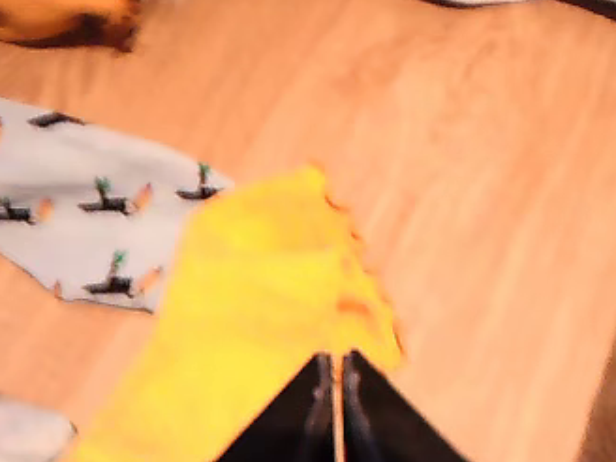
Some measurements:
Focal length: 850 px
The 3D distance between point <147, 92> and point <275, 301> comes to 0.158 m.
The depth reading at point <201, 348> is 0.295 m.
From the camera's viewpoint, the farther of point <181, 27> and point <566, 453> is point <181, 27>.
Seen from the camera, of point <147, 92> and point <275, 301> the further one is point <147, 92>.
